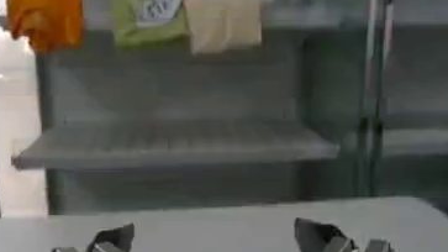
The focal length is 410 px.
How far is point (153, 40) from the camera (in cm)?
103.7
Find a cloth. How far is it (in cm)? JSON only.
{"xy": [45, 9], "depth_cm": 100.5}
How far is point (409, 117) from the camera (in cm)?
148.3
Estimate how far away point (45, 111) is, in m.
1.445
